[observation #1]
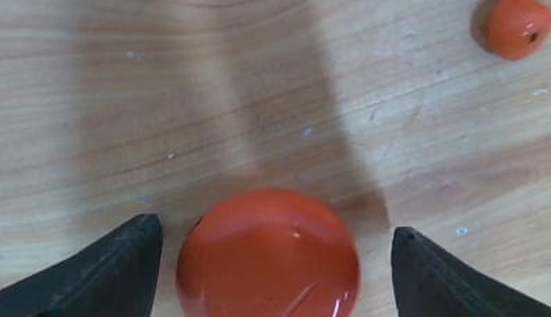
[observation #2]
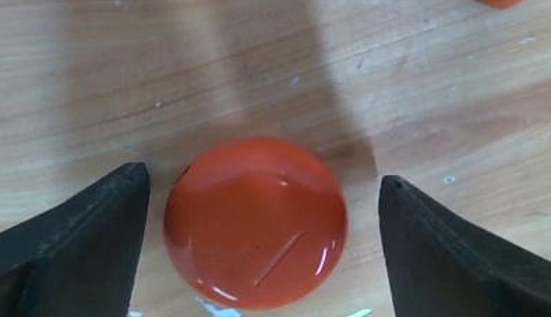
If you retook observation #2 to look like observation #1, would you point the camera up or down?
up
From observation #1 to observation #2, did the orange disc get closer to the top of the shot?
yes
